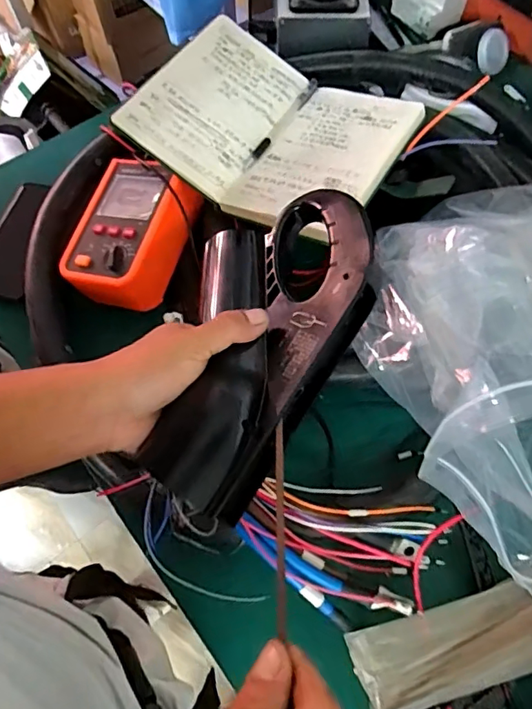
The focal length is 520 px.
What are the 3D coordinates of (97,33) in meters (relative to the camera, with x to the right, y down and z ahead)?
(-0.530, -1.009, 1.570)

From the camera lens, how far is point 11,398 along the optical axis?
0.318m

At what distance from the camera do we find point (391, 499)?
18.40 inches

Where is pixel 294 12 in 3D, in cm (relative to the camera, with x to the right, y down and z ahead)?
(3.6, -43.3, 62.6)

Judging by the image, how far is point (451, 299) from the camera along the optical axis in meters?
0.468

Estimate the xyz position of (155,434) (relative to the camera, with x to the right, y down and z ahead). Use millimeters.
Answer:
(-73, 51, 343)

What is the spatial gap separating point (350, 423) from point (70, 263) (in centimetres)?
33.4

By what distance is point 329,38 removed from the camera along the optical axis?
0.650 metres

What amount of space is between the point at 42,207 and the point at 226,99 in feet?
0.794

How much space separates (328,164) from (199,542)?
39.3cm

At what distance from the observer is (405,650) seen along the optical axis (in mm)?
430

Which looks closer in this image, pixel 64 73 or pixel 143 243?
pixel 143 243

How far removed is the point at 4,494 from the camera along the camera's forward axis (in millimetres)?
1265

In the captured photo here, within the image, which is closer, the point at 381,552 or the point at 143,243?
the point at 381,552

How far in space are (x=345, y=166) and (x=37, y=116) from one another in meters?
0.900

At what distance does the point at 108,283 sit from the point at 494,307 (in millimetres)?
368

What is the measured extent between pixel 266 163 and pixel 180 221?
0.114 m

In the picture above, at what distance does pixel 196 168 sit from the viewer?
0.539 m

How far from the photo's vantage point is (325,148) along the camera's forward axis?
54.8 centimetres

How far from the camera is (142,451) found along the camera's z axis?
1.129 ft

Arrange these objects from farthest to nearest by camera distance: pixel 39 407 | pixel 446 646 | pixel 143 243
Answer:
pixel 143 243, pixel 446 646, pixel 39 407

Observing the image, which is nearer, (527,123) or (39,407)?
(39,407)

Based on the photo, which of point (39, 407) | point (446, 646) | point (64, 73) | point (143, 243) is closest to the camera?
point (39, 407)
